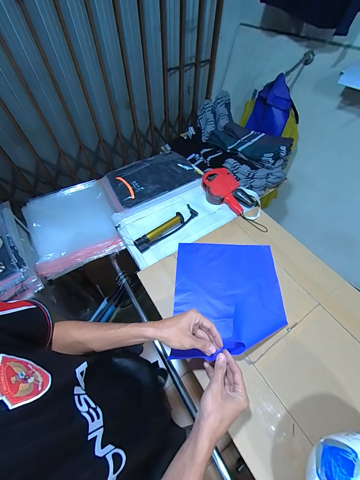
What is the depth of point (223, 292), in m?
0.52
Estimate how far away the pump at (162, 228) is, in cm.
70.1
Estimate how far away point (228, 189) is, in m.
0.77
